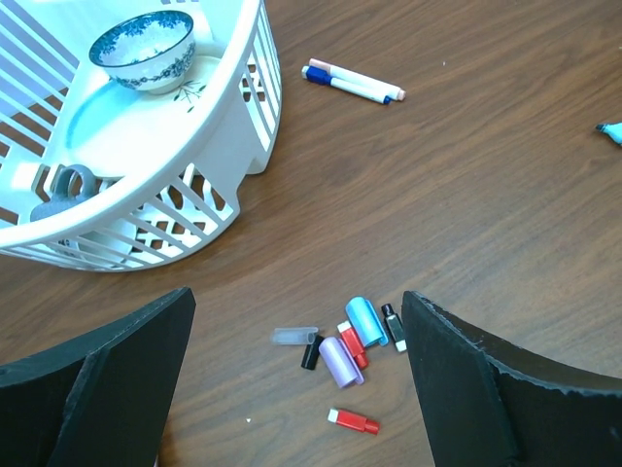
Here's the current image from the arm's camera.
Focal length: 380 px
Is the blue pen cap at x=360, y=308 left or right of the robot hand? right
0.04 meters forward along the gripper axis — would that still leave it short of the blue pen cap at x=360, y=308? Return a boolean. True
